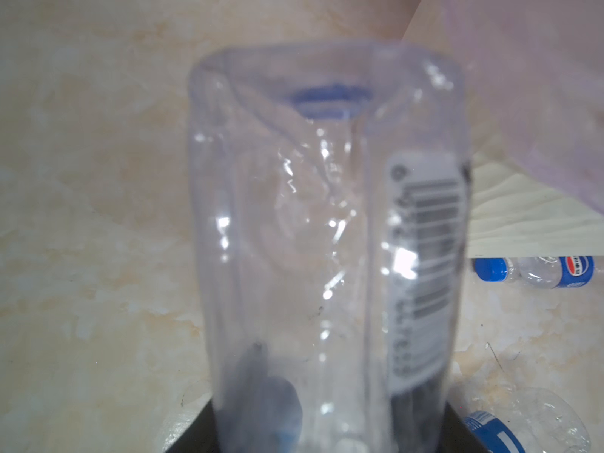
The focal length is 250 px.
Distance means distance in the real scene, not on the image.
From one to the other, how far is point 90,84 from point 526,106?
36.4cm

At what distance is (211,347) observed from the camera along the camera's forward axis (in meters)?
0.247

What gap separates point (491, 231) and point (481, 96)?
0.323 ft

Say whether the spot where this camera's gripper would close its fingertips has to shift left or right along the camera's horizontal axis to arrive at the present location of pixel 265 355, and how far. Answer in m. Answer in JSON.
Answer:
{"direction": "left", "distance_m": 0.040}

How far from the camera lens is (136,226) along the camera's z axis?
0.835 feet

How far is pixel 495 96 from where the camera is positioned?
0.316ft

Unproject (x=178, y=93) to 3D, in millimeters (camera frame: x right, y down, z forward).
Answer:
(-133, -136, 284)

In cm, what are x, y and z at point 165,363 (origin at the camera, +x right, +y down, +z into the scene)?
(-11.7, 11.1, 23.8)

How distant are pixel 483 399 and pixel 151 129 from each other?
0.447 metres

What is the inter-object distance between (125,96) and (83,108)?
1.49 inches

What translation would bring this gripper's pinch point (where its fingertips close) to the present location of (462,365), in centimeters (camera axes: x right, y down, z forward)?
(17.2, 9.8, 17.7)

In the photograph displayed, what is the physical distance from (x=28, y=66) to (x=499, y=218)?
1.416 feet

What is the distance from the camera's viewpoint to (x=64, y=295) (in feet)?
0.778

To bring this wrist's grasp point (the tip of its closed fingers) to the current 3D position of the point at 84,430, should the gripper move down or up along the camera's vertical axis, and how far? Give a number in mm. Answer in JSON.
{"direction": "down", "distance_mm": 103}

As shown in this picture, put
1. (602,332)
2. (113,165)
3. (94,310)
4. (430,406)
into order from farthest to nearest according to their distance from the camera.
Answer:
(602,332), (113,165), (94,310), (430,406)

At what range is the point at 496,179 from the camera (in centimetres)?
12.7

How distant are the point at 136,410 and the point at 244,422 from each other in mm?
211

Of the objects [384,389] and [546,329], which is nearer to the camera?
[384,389]

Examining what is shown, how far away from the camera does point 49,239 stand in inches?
9.57

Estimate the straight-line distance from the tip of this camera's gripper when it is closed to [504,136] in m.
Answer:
0.115

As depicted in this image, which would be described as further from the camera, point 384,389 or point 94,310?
point 94,310

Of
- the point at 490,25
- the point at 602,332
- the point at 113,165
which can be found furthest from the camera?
the point at 602,332

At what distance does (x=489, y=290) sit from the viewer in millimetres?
294

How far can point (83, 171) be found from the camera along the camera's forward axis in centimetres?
25.7

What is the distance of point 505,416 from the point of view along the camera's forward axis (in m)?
0.269

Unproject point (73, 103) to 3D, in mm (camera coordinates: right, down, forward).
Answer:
(-223, -114, 266)

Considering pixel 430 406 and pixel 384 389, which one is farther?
pixel 384 389
